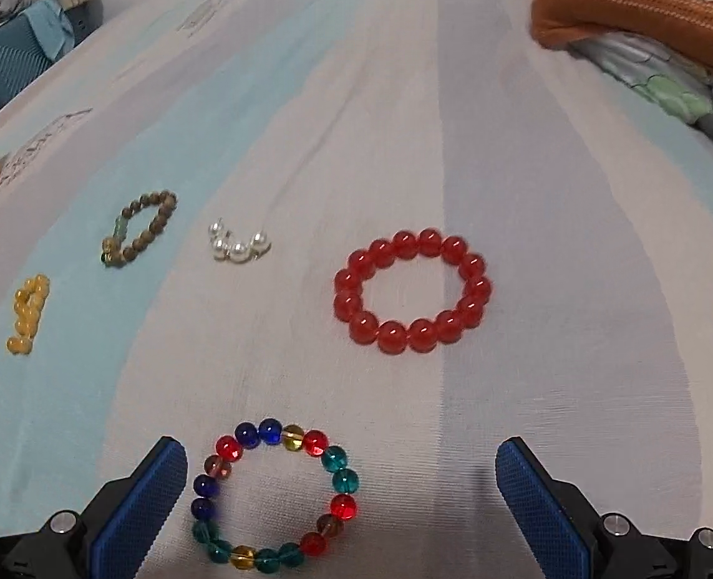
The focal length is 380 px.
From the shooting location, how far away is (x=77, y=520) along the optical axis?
5.4cm

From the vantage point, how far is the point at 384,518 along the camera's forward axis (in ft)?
0.413

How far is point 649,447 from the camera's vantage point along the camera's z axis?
0.441 ft

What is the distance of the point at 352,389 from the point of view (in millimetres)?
159

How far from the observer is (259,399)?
155 millimetres

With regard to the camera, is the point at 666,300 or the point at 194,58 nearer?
the point at 666,300

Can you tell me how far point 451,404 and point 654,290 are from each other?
164mm

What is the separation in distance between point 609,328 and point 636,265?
68mm

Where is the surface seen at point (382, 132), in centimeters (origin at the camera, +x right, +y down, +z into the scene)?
(2.1, -12.8, 29.5)

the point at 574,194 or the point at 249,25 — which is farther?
the point at 249,25

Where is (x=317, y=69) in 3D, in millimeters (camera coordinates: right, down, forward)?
(-44, -267, 407)

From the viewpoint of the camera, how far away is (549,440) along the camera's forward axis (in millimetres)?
142

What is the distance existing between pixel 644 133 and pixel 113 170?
0.591m

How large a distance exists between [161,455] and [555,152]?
0.346 metres

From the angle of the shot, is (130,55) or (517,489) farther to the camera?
(130,55)

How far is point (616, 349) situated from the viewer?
0.550ft

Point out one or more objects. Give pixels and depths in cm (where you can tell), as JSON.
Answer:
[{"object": "blue suitcase", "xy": [17, 55]}, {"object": "multicoloured glass bead bracelet", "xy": [276, 501]}, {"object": "striped bed sheet", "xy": [273, 118], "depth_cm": 32.0}, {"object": "brown bead bracelet", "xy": [139, 230]}, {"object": "red bead bracelet", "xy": [413, 292]}]

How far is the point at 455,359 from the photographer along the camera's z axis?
0.167m
